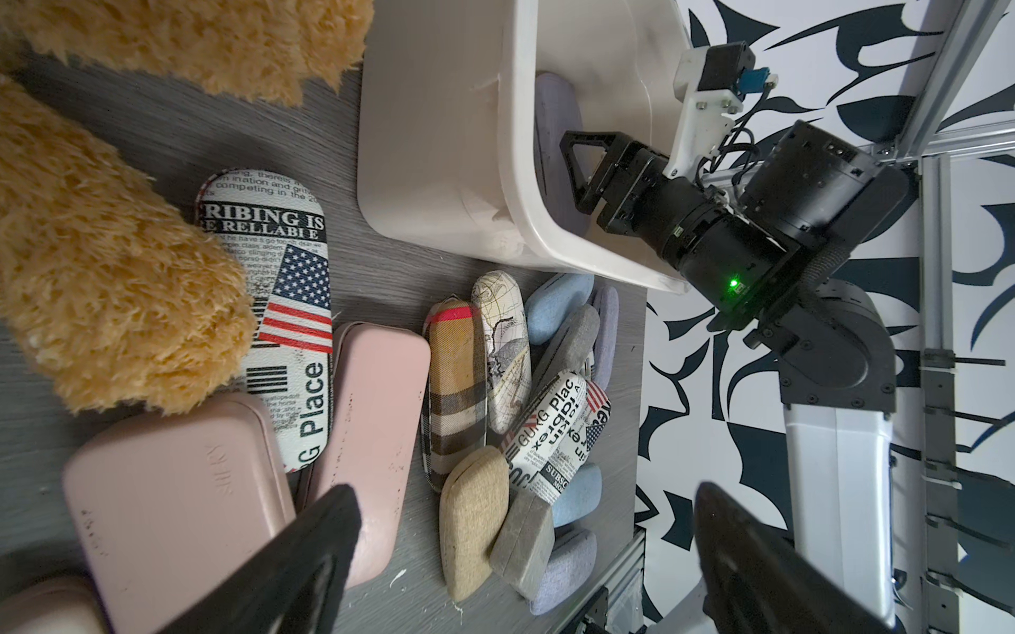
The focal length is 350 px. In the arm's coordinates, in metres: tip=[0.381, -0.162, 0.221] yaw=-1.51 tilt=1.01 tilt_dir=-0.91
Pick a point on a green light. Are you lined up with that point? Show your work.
Green light: at (734, 283)
Going straight down, the gripper lands at: (275, 408)
Error right in the picture ≈ 0.212 m
Error up in the picture ≈ 0.068 m
Picture right, in the arm's axes = (cos(yaw), sin(yaw)) = (cos(-1.51), sin(-1.51)) = (0.061, -0.998)
Picture up, in the arm's axes = (-sin(yaw), cos(yaw)) = (0.998, 0.061)
Move = error right × picture right + error up × picture up = 0.212 × (0.061, -0.998) + 0.068 × (0.998, 0.061) = (0.081, -0.207) m
Target = tip + move = (0.381, -0.162) + (0.081, -0.207) = (0.462, -0.369) m
Length of the move = √(0.081² + (-0.207)²) = 0.222 m
Lined up (within 0.02 m)? 0.222 ≥ 0.02, so no
